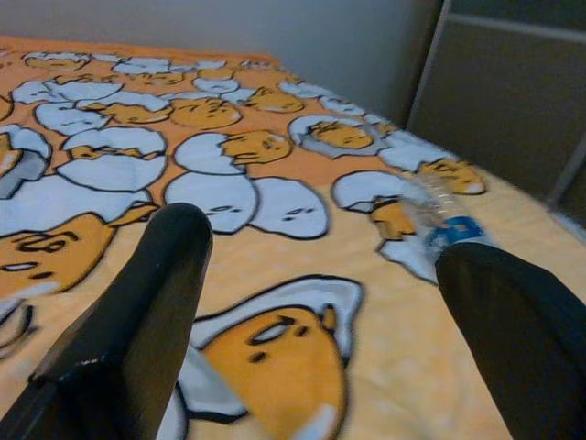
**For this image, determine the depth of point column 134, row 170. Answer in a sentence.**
The range from the camera to point column 134, row 170 is 47.9 cm.

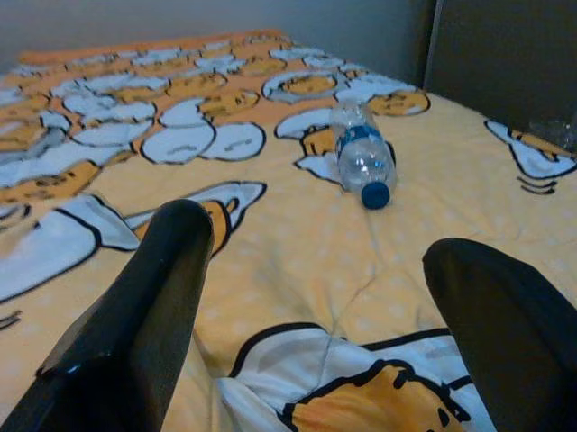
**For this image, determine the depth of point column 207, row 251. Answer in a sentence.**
The range from the camera to point column 207, row 251 is 10.2 cm.

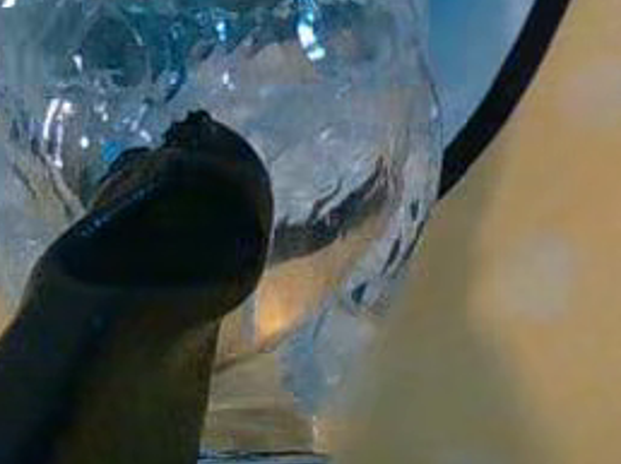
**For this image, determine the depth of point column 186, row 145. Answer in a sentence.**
The range from the camera to point column 186, row 145 is 9.9 cm.

